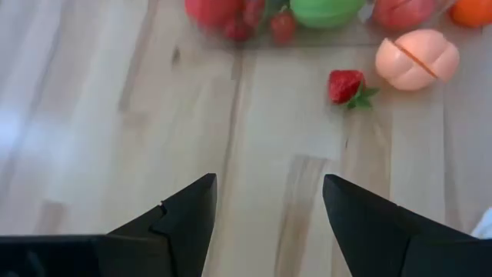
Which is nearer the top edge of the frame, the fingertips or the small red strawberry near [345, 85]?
The small red strawberry near [345, 85] is closer to the top edge than the fingertips.
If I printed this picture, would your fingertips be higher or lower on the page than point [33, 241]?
The fingertips are higher in the picture.
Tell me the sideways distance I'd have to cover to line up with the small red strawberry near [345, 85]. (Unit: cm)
Roughly 7.2 centimetres right.
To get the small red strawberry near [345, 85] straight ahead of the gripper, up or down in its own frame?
The gripper should go up.
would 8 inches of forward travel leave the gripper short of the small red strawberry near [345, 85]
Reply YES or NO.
NO
